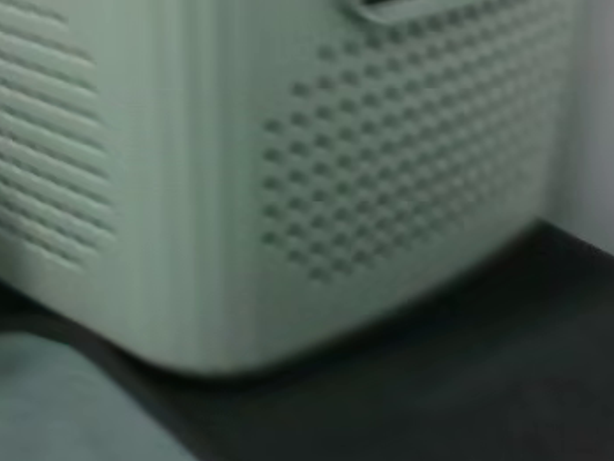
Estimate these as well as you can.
Please report the distance between the lens and the surface at (115,53). Use a full sentence.
Answer: In this image, the depth of the surface at (115,53) is roughly 322 mm.
Please report the distance between the lens and the storage box at (203,103). Use a full sentence.
Answer: In this image, the depth of the storage box at (203,103) is roughly 320 mm.
Please report the distance between the lens and the surface at (336,207). Use a full sentence.
Answer: In this image, the depth of the surface at (336,207) is roughly 368 mm.
Please report the distance between the lens and the surface at (288,269). Use a full sentence.
Answer: In this image, the depth of the surface at (288,269) is roughly 365 mm.
